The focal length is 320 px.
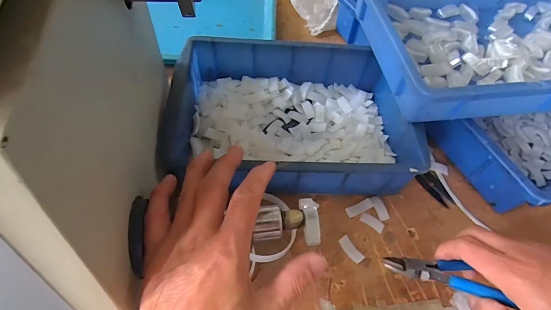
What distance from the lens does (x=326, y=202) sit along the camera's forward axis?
1.339ft

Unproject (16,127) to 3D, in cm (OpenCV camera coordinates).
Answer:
(-9.2, -1.0, 11.7)

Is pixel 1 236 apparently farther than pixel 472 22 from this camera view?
No

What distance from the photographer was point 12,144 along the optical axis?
11.4 centimetres

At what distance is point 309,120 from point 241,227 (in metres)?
0.28

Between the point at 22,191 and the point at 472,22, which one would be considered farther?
the point at 472,22

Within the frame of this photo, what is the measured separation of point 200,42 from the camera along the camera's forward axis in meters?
0.43

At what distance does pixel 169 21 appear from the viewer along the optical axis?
0.57 m

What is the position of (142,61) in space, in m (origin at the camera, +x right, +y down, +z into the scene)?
(-0.126, -0.088, 0.308)

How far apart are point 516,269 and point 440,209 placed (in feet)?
0.57

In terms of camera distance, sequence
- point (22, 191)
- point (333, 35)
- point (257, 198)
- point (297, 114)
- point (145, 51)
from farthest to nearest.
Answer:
1. point (333, 35)
2. point (297, 114)
3. point (145, 51)
4. point (257, 198)
5. point (22, 191)

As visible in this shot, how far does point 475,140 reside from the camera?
0.39 m

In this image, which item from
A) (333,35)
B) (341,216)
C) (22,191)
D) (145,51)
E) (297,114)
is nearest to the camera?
(22,191)

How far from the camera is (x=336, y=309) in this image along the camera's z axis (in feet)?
1.13

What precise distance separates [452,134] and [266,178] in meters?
0.31

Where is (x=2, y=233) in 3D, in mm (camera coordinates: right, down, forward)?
(-113, 32, 136)

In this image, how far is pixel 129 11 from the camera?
275 mm

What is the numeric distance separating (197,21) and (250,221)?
478 millimetres

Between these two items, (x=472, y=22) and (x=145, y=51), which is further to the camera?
(x=472, y=22)

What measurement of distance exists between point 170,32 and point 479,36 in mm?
490

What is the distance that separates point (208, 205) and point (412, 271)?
193mm

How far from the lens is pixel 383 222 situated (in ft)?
1.31

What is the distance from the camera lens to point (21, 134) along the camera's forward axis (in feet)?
0.39
